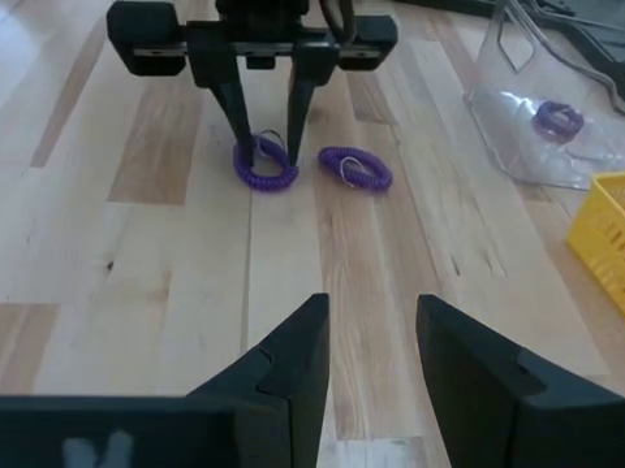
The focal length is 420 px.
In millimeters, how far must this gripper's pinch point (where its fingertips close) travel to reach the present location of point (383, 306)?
151

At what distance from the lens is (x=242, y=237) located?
27.2cm

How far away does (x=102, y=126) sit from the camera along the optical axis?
316mm

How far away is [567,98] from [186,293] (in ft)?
0.991

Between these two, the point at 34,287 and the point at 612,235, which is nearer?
the point at 34,287

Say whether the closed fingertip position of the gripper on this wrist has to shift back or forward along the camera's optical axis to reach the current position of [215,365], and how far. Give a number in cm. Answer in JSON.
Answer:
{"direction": "forward", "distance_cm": 10.7}

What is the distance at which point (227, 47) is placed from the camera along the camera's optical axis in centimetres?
26.2

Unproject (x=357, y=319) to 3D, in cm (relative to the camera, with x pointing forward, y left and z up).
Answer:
(24.6, -2.6, -5.0)

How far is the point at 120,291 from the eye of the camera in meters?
0.234

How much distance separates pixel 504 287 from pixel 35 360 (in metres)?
0.272

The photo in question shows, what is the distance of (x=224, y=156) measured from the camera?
31.7cm

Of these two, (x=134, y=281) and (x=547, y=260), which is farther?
(x=547, y=260)

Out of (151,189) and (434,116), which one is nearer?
(151,189)

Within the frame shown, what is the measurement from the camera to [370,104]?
0.397 m

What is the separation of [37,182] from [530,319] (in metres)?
0.326

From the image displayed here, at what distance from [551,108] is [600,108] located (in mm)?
34

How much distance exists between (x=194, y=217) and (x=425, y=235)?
0.157 metres

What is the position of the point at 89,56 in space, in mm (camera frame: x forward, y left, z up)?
(370, 191, 152)

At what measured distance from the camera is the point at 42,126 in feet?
1.004

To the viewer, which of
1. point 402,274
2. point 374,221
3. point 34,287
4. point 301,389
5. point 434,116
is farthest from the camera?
point 434,116

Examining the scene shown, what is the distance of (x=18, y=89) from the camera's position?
0.327 meters

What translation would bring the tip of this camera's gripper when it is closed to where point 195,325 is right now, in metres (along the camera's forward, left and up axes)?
(0.120, 0.078, -0.030)

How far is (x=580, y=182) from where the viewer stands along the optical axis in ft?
1.214

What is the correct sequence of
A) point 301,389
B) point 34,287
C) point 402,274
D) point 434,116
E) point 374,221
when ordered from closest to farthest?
point 301,389
point 34,287
point 402,274
point 374,221
point 434,116

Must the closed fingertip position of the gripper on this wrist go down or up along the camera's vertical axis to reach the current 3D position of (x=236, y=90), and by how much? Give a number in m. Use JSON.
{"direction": "up", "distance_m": 0.113}

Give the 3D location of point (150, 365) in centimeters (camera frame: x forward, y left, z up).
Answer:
(21.0, 7.9, -6.5)

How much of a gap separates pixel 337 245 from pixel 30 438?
0.246 m
